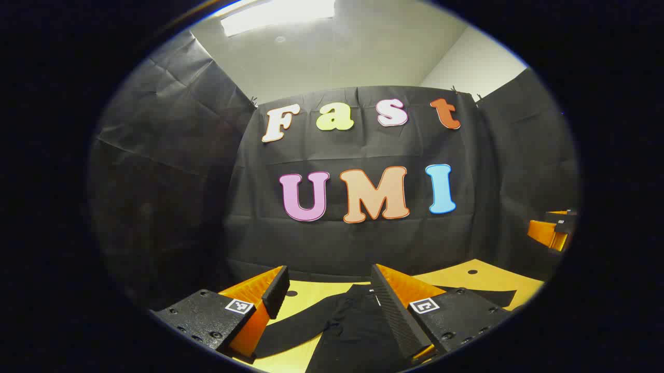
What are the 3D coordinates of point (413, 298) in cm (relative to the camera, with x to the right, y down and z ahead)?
(5.2, 8.1, 7.3)

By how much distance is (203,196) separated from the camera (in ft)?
2.091

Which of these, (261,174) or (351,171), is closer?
(351,171)

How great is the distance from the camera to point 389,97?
0.845 meters

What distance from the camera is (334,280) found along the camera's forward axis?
740 mm

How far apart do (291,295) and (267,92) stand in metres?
1.709

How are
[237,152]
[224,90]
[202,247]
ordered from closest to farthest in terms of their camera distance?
[202,247] → [224,90] → [237,152]

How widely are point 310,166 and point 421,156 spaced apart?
59.4 cm

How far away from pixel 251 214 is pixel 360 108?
98.8cm

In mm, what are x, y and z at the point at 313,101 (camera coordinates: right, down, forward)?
(-130, -676, 981)

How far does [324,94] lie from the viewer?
3.197 ft

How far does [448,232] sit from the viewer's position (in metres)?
0.638

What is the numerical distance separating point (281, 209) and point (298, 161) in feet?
1.037

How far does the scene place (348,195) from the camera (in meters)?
0.792

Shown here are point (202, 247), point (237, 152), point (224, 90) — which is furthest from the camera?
point (237, 152)

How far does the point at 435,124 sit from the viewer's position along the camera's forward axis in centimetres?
74.5

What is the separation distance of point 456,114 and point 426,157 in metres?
0.475

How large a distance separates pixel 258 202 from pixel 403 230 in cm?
81.9

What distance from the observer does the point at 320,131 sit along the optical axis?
915 mm

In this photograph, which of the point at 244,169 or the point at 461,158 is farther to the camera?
the point at 244,169

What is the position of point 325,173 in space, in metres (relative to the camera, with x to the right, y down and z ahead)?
(-0.033, -0.088, 0.844)

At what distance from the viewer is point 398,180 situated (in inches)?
29.55

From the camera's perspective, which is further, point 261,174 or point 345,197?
point 261,174
